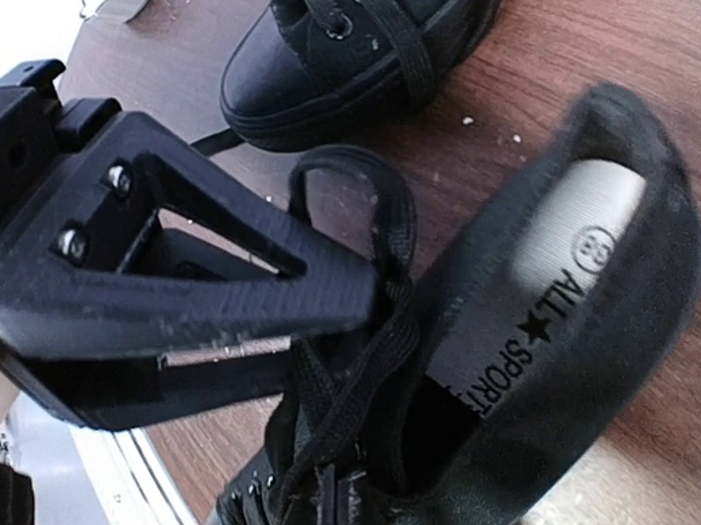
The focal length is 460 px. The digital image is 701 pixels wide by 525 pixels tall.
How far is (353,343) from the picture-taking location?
4.15 inches

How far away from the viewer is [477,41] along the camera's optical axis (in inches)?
6.24

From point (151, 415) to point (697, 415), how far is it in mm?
157

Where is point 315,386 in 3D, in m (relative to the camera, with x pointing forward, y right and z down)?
(0.100, -0.008, 0.028)

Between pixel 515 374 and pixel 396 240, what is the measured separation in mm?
49

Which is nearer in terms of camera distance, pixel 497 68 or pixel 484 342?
pixel 484 342

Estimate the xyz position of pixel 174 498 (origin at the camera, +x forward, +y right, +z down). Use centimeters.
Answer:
(26.8, -11.7, 16.2)

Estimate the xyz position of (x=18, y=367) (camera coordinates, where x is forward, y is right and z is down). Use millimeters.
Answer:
(89, -80, 27)

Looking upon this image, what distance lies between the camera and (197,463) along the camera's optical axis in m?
0.253

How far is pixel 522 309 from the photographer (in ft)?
0.379

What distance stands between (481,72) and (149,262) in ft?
0.451

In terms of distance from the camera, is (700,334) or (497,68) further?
(497,68)

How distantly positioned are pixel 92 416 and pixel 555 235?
0.132m

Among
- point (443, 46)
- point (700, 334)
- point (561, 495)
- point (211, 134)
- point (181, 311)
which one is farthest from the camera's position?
point (211, 134)

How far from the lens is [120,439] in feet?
1.046

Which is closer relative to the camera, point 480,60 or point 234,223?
point 234,223

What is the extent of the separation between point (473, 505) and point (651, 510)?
0.062 m

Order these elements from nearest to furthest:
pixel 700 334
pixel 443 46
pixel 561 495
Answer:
pixel 700 334 → pixel 561 495 → pixel 443 46

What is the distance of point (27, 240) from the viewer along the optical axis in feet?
0.246

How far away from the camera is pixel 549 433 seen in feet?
0.379

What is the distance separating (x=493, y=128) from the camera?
157 mm

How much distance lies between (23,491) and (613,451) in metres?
0.168

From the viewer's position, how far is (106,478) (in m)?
0.332
